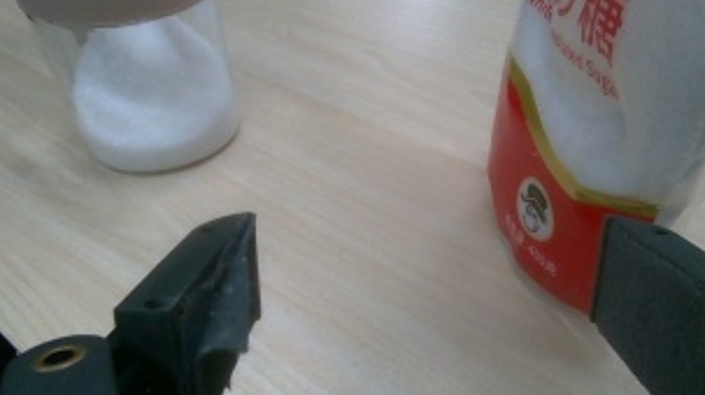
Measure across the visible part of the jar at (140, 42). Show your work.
True size ≈ 7.1 cm
Edges: (50, 60), (219, 28)
Apparent size = √((219 − 50)² + (60 − 28)²) = 172 px
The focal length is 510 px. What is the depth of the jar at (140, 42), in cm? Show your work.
Depth = focal length × true size ÷ apparent size = 510 × 7.1 ÷ 172 = 21.1 cm
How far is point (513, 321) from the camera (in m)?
0.188
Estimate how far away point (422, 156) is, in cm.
26.1
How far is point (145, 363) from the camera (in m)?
0.066
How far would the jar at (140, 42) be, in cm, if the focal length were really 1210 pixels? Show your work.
Depth = focal length × true size ÷ apparent size = 1210 × 7.1 ÷ 172 = 49.9 cm
